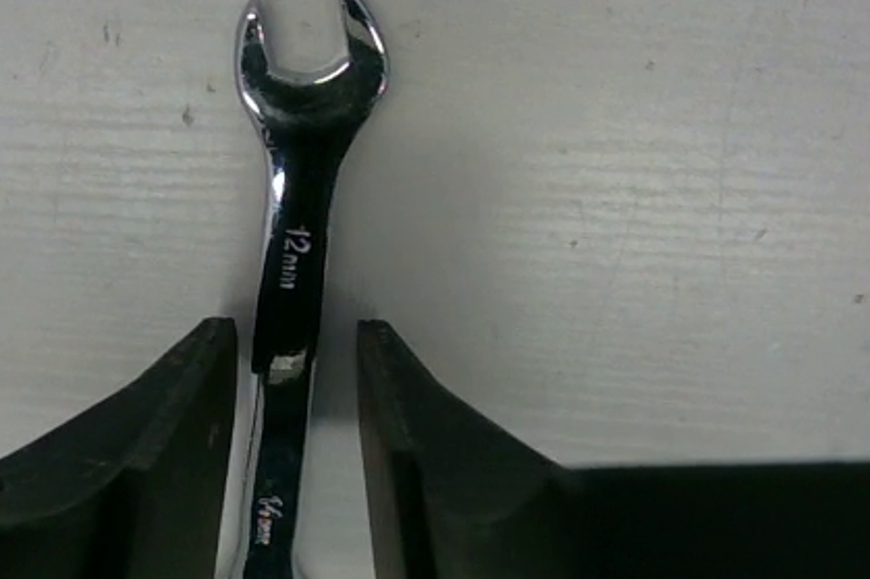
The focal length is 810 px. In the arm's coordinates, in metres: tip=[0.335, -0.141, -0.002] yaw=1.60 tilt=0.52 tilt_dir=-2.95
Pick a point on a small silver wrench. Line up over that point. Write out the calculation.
Small silver wrench: at (287, 237)
Going straight down, the gripper lands at: (297, 336)
Gap right in the image ≈ 0.000 m
Gap up in the image ≈ 0.021 m
Image right, in the arm's axes = (cos(yaw), sin(yaw)) = (cos(1.60), sin(1.60)) = (-0.029, 1.000)
Image up, in the arm's axes = (-sin(yaw), cos(yaw)) = (-1.000, -0.029)
Move = gap right × image right + gap up × image up = 0.000 × (-0.029, 1.000) + 0.021 × (-1.000, -0.029) = (-0.021, -0.001) m
Goal = tip + move = (0.335, -0.141) + (-0.021, -0.001) = (0.314, -0.142) m
Distance to move = √((-0.021)² + (-0.001)²) = 0.021 m
Already lined up (within 0.02 m)? 0.021 ≥ 0.02, so no
